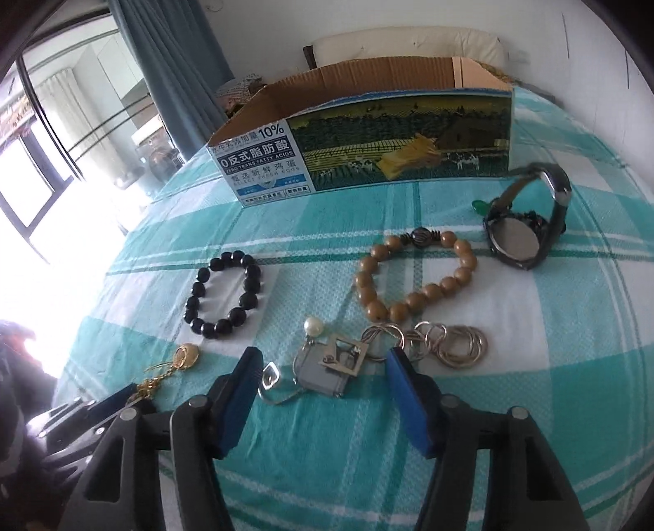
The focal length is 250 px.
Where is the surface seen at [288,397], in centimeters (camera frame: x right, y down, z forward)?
(-2.0, 6.8, 11.9)

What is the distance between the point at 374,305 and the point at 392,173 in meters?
0.127

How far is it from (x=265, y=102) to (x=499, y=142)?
0.314 meters

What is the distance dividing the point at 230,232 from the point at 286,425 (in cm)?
18.6

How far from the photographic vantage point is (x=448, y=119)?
0.152 m

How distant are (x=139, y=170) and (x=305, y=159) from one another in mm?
2896

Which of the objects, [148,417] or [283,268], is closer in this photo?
[148,417]

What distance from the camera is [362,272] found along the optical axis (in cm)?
14.9

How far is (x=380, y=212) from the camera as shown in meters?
0.192

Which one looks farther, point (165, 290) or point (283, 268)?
point (165, 290)

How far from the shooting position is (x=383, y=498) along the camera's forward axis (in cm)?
7.4

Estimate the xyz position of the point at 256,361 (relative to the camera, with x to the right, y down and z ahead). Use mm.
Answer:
(-32, 42, 105)

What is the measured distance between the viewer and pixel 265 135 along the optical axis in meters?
0.186

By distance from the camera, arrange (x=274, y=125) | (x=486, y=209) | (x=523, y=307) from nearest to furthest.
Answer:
1. (x=523, y=307)
2. (x=486, y=209)
3. (x=274, y=125)

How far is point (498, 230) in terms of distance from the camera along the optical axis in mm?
139

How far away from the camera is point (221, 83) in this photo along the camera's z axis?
185.4 cm

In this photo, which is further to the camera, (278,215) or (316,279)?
(278,215)

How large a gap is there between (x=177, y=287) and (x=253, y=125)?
22.6 cm

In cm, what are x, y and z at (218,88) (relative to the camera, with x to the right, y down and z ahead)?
(-101.6, -171.4, 182.2)

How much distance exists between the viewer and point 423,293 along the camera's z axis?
13.0 cm

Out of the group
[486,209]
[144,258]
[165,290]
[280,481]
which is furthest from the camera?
[144,258]

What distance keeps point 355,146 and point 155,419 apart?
0.212m

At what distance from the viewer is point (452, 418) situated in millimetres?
61
